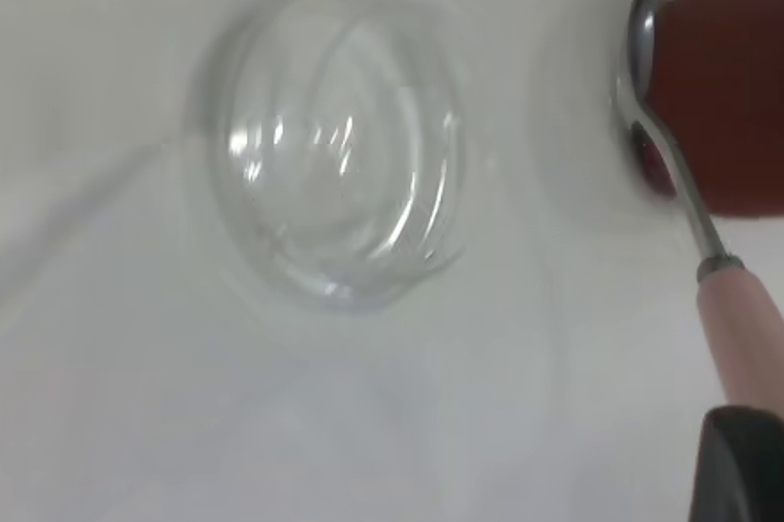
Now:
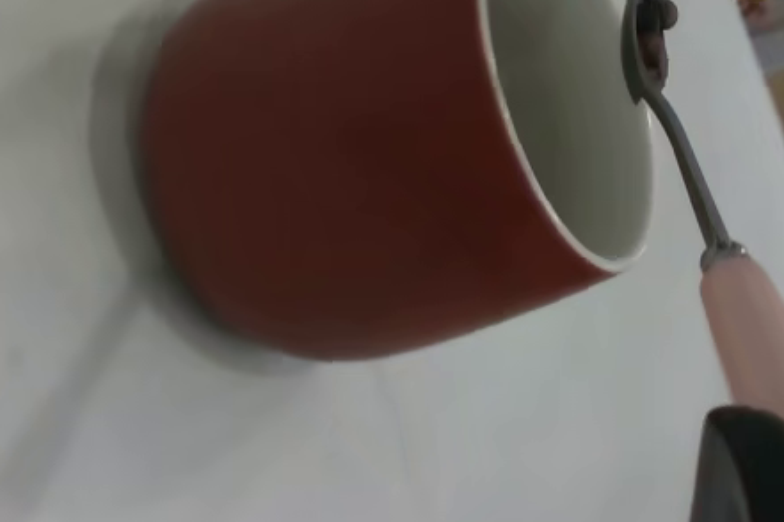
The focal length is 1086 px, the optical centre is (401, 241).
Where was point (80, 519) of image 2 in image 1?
[550, 231]
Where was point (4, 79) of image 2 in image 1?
[584, 1]
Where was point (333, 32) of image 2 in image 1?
[773, 22]
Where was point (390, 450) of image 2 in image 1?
[693, 304]
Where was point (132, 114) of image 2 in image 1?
[629, 44]
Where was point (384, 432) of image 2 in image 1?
[693, 292]
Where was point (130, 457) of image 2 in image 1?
[577, 216]
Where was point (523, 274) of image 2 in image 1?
out of view
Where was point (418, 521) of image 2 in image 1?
[695, 355]
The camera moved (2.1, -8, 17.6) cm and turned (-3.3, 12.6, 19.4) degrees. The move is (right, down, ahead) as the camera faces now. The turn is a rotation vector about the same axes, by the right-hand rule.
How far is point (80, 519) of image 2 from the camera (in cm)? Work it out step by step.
In image 1: (550, 231)
Lens distortion: small
With the camera's turn undone = (550, 231) rotated by (3.3, -12.6, -19.4) degrees = (292, 161)
Parallax in y = 161 - 519 = -358 px
Pixels from centre = 161 - 241 = -80 px
Depth = (focal length · move down - pixels from centre · move ahead) / parallax = (1086 · (-8) - (-80) · 17.6) / (-358) = (-8688 - (-1408)) / (-358) = -7280 / (-358) = 20.3 cm
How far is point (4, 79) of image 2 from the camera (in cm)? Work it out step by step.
In image 1: (584, 1)
Lens distortion: small
With the camera's turn undone = (584, 1) rotated by (3.3, -12.6, -19.4) degrees = (247, -71)
Parallax in x = 247 - 4 = 243 px
Pixels from centre = 247 - 401 = -154 px
Depth = (focal length · move right - pixels from centre · move ahead) / parallax = (1086 · 2.1 - (-154) · 17.6) / 243 = (2280.6 - (-2710.4)) / 243 = 4991 / 243 = 20.5 cm
